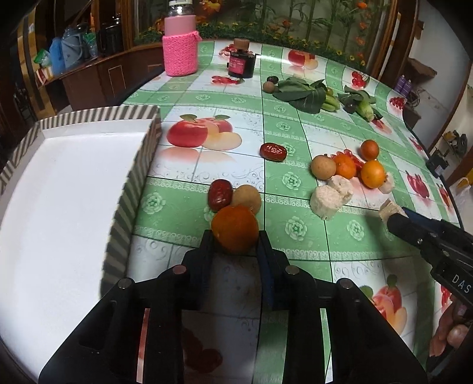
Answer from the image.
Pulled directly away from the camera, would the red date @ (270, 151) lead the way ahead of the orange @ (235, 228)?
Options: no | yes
yes
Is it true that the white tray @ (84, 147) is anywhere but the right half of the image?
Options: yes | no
yes
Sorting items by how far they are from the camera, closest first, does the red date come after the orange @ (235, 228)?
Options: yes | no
yes
